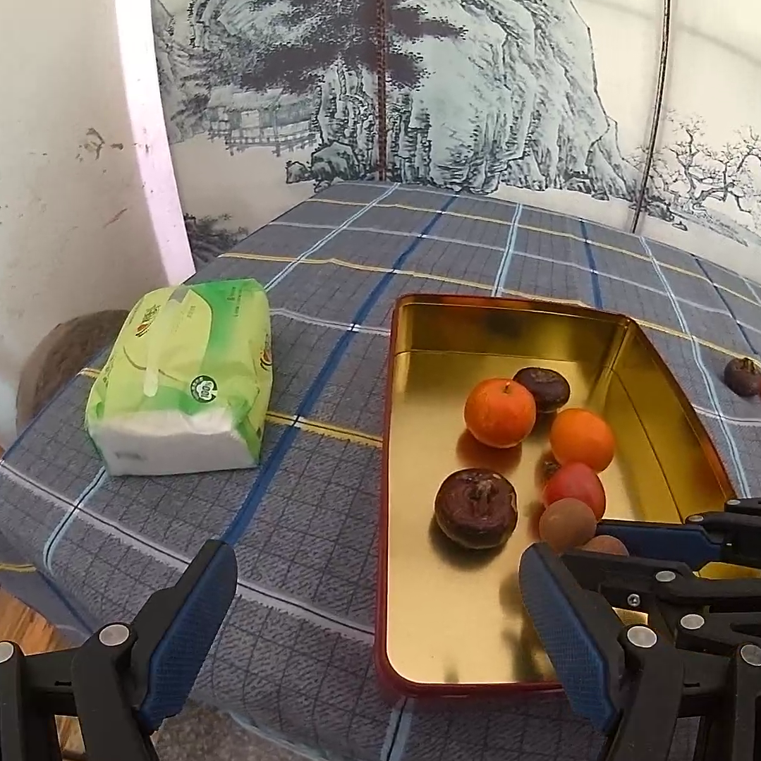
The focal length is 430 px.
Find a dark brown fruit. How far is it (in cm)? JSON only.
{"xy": [474, 506], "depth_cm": 19.3}
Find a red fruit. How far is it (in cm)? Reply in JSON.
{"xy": [572, 481], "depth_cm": 19.6}
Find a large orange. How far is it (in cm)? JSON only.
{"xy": [580, 433], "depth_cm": 21.6}
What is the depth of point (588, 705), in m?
0.063
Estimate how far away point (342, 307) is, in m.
0.357
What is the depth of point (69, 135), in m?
0.553
